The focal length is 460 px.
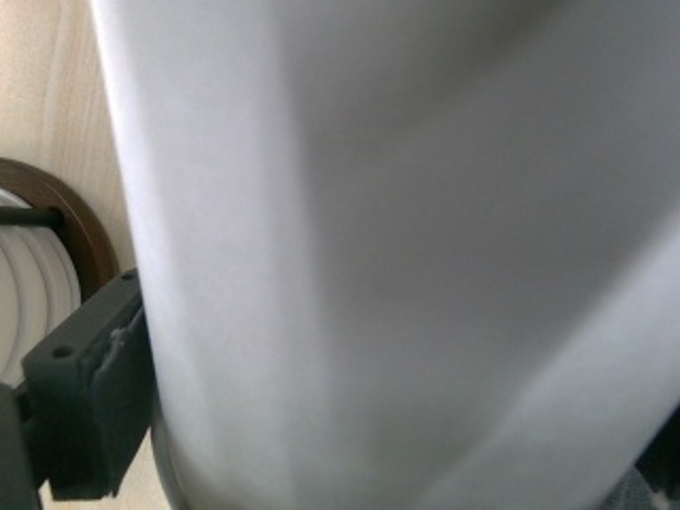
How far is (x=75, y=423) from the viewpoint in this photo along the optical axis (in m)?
0.056

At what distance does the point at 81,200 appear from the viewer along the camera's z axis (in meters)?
0.181

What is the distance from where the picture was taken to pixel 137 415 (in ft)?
0.225

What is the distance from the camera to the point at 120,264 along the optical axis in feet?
0.603

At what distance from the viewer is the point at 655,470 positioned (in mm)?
66

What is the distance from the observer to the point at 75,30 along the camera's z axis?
0.181m

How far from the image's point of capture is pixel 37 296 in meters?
0.150

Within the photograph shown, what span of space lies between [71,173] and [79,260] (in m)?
0.039

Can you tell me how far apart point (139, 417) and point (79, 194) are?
145 millimetres

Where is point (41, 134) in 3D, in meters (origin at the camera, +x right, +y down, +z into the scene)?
(-0.123, -0.049, 0.183)

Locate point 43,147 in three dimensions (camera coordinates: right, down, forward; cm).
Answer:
(-12.2, -4.4, 18.3)

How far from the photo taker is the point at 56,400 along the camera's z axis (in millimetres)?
55

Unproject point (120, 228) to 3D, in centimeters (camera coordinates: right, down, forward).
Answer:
(-9.0, -1.1, 18.4)

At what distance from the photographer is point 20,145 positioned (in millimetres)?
183
